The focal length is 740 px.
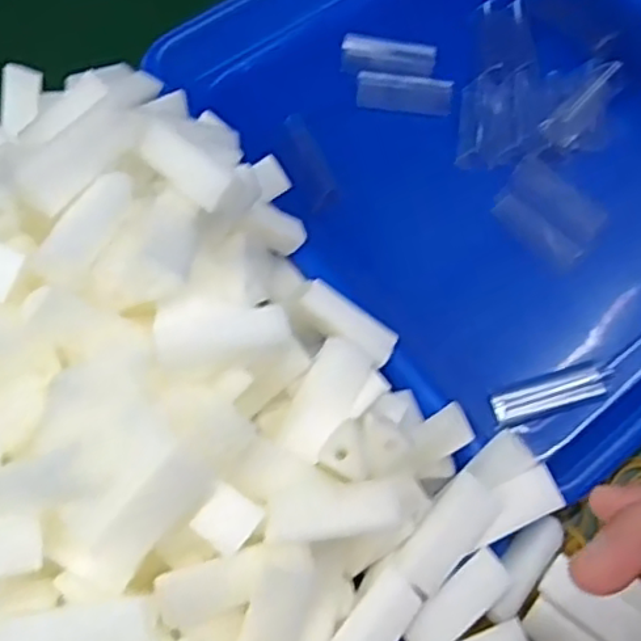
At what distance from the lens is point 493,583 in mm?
284

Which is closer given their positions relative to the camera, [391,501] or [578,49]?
[391,501]

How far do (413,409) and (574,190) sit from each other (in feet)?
0.519

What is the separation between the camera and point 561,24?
0.421 m

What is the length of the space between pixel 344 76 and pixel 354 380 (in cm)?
22.3

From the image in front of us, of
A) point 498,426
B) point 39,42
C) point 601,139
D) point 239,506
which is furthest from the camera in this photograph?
point 39,42

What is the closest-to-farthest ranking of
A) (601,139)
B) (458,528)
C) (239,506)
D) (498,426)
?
(239,506) < (458,528) < (498,426) < (601,139)

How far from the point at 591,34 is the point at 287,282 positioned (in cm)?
23.3

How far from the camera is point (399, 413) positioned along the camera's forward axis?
0.312m

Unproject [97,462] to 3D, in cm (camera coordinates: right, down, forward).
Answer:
(-6.9, 4.4, 23.8)

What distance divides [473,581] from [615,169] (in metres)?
0.234

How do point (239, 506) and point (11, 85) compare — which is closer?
point (239, 506)

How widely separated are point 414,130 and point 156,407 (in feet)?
0.788

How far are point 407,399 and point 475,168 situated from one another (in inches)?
5.86

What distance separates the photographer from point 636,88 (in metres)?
0.394

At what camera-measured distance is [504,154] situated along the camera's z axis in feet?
1.290

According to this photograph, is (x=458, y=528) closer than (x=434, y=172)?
Yes

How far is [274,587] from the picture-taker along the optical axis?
24.5cm

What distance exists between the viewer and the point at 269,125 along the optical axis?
41.7 centimetres

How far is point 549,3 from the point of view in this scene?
42.9 centimetres

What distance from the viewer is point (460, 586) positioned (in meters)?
0.285

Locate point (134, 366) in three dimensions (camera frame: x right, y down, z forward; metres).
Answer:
(-0.060, 0.015, 0.244)

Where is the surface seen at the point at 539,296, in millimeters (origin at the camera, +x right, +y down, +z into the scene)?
(114, -12, 374)
